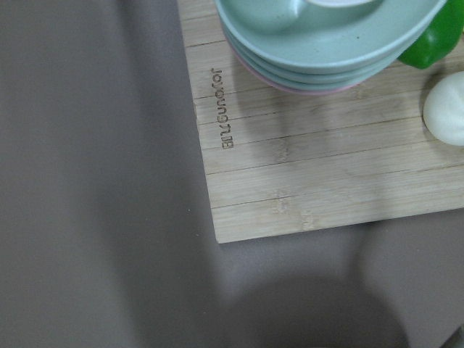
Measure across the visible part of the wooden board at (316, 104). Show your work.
Actual span ≈ 20.3 cm
Endpoints: (197, 122), (429, 89)
Span in pixels = √((429 − 197)² + (122 − 89)²) = 234 px
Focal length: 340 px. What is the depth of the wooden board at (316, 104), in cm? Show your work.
Distance from the camera = focal length × actual span / span in pixels = 340 × 20.3 / 234 = 29.5 cm
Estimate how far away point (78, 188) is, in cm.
32.2
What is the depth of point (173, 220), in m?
0.32
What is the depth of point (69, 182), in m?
0.32
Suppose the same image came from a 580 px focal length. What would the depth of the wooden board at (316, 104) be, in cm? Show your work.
Distance from the camera = focal length × actual span / span in pixels = 580 × 20.3 / 234 = 50.3 cm
